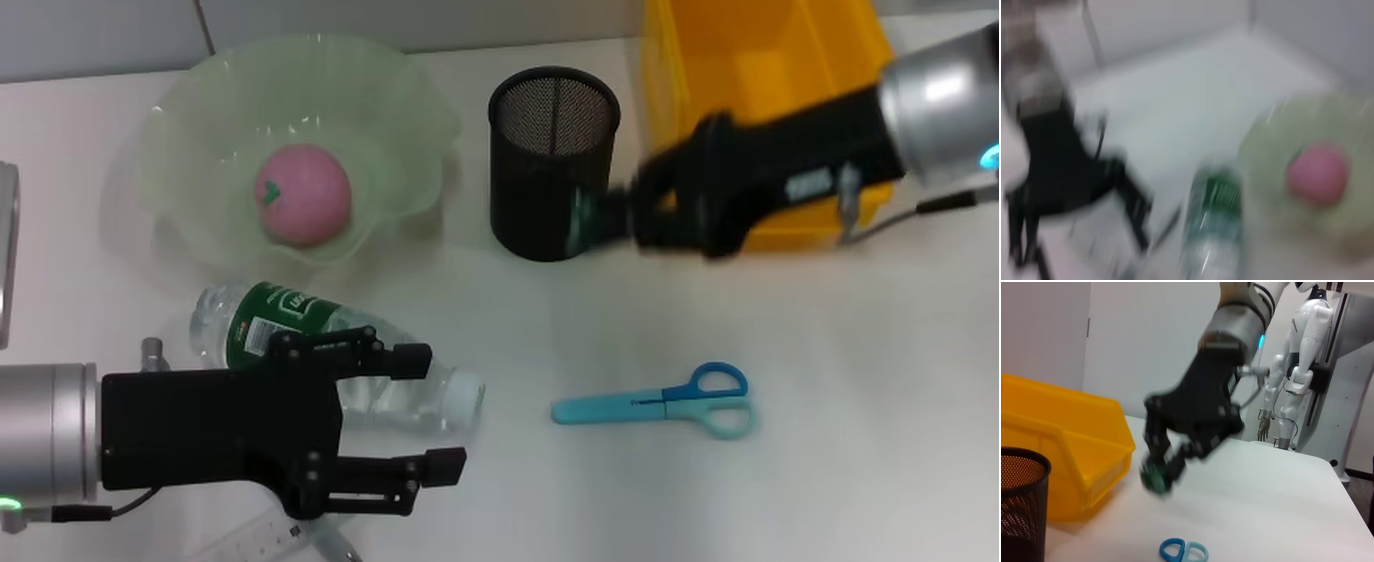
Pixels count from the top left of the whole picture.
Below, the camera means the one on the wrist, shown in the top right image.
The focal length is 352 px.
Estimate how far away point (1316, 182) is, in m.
0.37
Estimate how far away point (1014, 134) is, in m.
0.67
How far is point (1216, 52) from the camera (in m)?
0.80
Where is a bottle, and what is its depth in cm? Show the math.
Pixel: (1214, 233)
Opposite edges: (1184, 223), (1242, 223)
Apparent size = 1242 - 1184 = 58 px
Physical size: about 6.0 cm
Distance = focal length * physical size / apparent size = 352 * 6.0 / 58 = 36.4 cm
